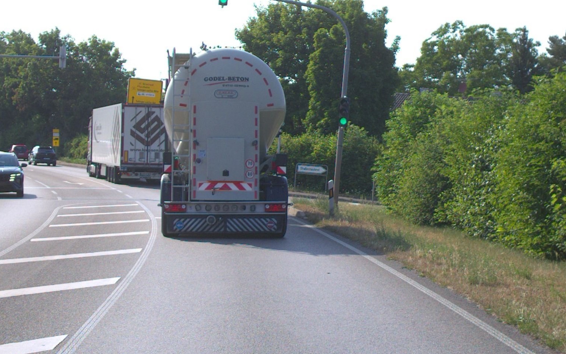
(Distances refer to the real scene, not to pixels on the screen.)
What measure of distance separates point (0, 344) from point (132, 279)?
19.0 feet

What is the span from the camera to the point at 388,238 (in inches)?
969

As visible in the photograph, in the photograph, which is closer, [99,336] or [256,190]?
[99,336]

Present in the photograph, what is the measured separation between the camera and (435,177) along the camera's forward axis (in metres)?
31.0

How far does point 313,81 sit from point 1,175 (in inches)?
1025

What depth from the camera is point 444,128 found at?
107 ft

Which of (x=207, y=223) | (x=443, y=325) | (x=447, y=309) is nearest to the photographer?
(x=443, y=325)

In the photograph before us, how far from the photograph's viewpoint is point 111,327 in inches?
460

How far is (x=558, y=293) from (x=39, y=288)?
6036 mm

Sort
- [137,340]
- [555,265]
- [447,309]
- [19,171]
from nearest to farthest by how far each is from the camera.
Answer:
[137,340] → [447,309] → [555,265] → [19,171]

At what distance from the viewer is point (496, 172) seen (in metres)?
25.6

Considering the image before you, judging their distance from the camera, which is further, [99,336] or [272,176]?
[272,176]

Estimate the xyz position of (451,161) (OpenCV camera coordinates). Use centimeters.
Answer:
(416, -37, 3141)

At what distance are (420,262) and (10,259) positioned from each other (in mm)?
6124

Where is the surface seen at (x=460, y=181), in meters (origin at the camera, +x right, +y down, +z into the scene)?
(4.24, 0.11, 30.39)

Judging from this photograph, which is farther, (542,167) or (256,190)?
(256,190)

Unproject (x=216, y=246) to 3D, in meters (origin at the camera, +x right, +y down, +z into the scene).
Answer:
(-1.18, 1.22, 22.60)

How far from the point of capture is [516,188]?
22.5 metres

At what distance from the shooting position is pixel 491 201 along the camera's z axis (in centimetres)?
2560

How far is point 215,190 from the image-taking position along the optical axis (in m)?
24.7

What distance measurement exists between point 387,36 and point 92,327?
54260 millimetres

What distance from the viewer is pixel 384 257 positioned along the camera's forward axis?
68.1 ft

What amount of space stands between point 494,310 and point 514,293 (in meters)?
1.55
